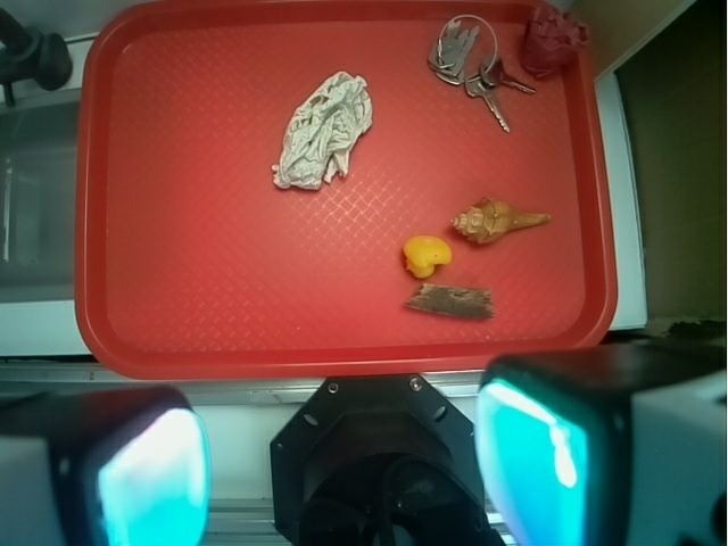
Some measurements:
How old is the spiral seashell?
I can't tell the shell's age from a photo.
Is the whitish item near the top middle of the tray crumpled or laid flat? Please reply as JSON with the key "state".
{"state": "crumpled"}
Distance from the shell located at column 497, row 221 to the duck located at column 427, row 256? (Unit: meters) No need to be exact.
0.06
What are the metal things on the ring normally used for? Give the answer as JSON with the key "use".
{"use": "opening and closing locks"}
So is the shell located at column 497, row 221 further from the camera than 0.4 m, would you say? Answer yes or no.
no
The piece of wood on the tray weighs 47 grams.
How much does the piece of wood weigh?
47 grams
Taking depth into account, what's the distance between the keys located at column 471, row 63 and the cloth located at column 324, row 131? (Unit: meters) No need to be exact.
0.14
